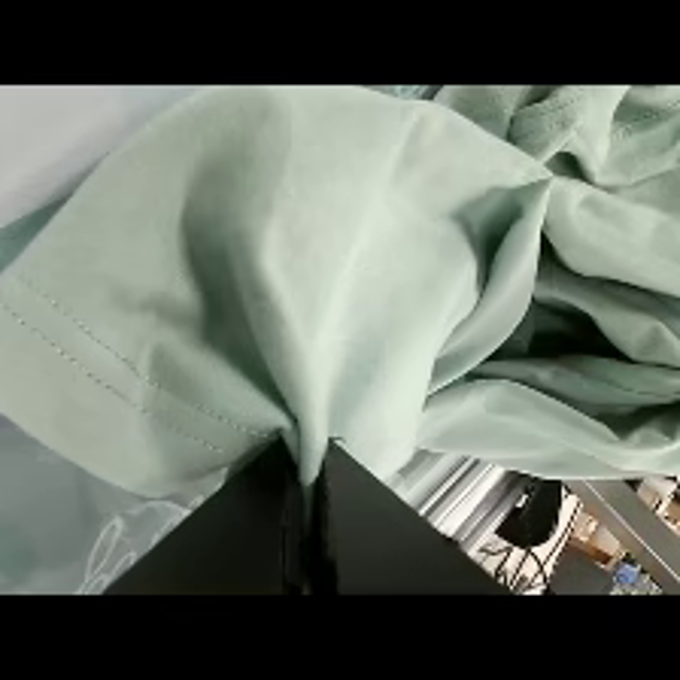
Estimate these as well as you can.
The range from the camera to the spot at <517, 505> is 25.9 inches.
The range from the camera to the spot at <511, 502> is 25.3 inches.
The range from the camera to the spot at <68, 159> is 6.1 inches.
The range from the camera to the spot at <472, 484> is 20.3 inches.
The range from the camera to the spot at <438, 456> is 17.2 inches.
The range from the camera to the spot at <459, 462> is 18.8 inches.
